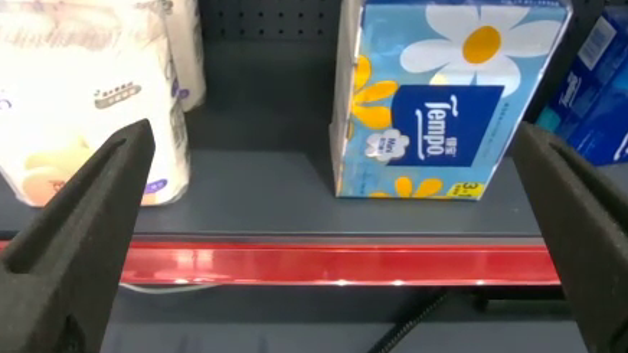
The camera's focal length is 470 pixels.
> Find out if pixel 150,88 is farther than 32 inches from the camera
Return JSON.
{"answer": false}
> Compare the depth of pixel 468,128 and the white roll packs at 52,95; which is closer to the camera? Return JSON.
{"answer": "white roll packs at 52,95"}
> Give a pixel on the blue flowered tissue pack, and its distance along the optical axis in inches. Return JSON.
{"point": [448, 65], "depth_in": 12}
